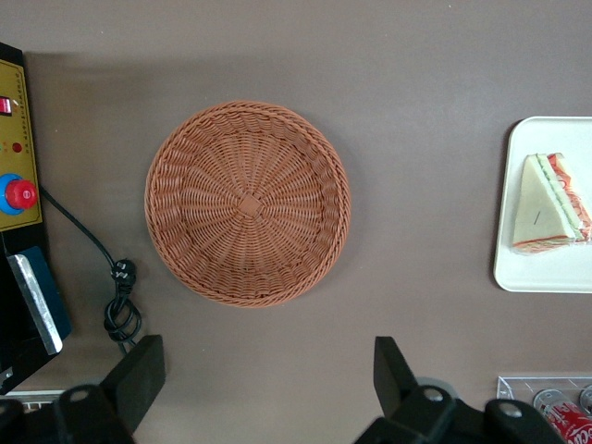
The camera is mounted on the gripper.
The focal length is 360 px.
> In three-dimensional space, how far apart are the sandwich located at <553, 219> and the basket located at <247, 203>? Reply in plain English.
Just about 42.4 cm.
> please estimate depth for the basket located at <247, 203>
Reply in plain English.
Its depth is about 54.7 cm.
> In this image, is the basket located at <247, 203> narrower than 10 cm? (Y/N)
N
